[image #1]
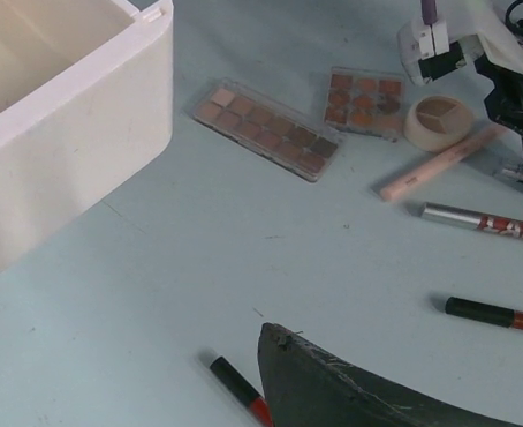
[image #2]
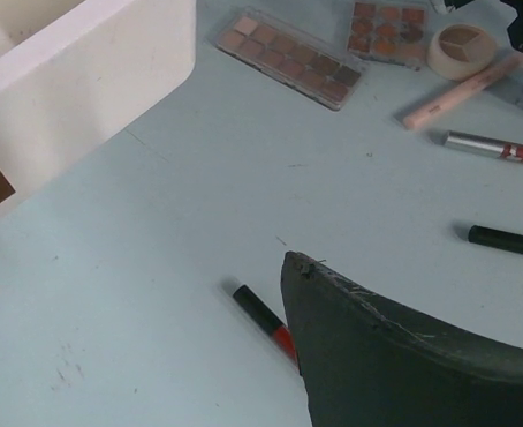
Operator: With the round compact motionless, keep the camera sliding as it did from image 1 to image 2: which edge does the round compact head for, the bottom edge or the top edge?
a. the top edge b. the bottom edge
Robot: a
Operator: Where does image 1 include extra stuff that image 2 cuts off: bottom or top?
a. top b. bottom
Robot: a
